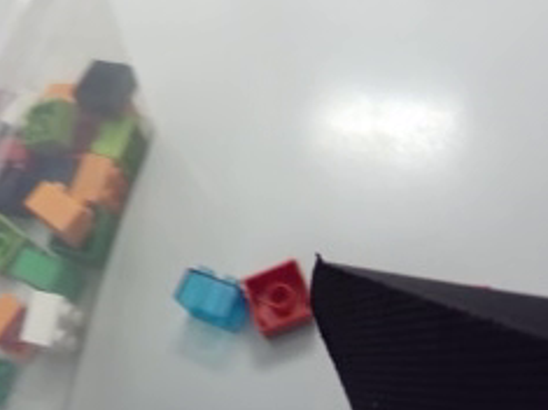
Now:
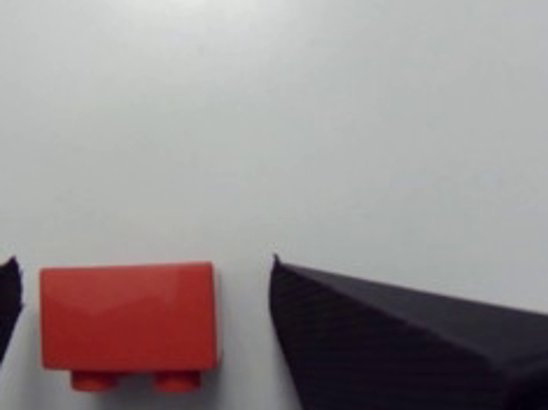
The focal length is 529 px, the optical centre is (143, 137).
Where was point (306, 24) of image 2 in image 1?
[520, 205]
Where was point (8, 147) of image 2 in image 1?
[392, 242]
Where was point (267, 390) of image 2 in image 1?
hidden
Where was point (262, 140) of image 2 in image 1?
[499, 253]
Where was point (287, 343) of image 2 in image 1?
on the gripper
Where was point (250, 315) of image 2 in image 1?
hidden
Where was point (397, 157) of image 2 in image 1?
out of view
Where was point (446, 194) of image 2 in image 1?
out of view
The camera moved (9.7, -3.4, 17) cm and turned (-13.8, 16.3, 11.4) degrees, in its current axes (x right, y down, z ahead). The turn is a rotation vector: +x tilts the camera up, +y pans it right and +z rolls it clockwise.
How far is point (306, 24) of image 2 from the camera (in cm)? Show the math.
Match in image 1: (520, 205)
Lens distortion: too large to triangulate
Depth ~ 13.1 cm
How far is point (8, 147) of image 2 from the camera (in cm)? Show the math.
Match in image 1: (392, 242)
Lens distortion: too large to triangulate
Depth ~ 13.6 cm
